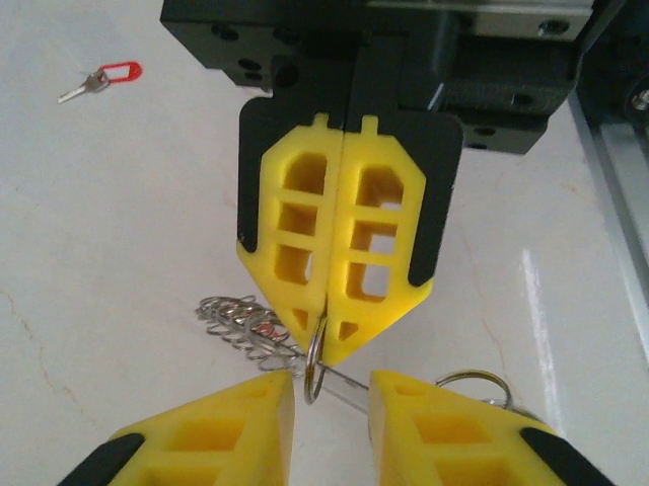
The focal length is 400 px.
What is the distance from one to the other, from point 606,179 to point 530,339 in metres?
0.134

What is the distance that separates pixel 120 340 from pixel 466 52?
0.264 metres

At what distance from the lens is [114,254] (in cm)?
29.7

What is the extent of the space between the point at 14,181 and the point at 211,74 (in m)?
0.198

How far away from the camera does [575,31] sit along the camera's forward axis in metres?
0.089

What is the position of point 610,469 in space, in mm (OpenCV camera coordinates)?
(147, 117, 203)

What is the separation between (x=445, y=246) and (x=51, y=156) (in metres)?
0.346

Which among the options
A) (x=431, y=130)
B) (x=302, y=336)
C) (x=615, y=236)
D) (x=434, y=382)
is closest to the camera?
(x=431, y=130)

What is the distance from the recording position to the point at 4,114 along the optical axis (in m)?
0.388

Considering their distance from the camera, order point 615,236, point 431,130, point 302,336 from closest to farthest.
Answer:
point 431,130 < point 302,336 < point 615,236

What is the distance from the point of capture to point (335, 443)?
22.1 centimetres

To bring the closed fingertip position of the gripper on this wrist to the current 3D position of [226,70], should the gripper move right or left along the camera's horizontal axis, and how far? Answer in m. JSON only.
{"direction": "left", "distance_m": 0.030}

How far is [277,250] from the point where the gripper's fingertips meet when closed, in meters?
0.037

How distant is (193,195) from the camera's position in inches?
12.32

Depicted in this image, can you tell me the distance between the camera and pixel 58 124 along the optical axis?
372 mm

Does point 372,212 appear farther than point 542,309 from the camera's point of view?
No

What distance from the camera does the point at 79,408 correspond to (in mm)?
247

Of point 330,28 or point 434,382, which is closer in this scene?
point 330,28

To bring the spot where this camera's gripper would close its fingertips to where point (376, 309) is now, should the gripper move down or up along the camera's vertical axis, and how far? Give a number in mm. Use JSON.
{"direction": "up", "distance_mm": 18}

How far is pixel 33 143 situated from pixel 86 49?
130 millimetres

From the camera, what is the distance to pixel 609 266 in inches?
9.82

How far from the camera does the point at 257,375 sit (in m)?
0.244

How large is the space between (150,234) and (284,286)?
0.760 ft

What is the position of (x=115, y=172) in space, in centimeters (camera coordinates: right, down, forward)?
(-17.7, -5.9, 33.5)

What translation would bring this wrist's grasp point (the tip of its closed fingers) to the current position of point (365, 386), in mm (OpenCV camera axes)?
(22, 49, 138)

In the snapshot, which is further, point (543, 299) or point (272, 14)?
point (543, 299)

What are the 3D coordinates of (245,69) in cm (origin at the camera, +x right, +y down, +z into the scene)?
(-2.3, -5.0, 11.3)
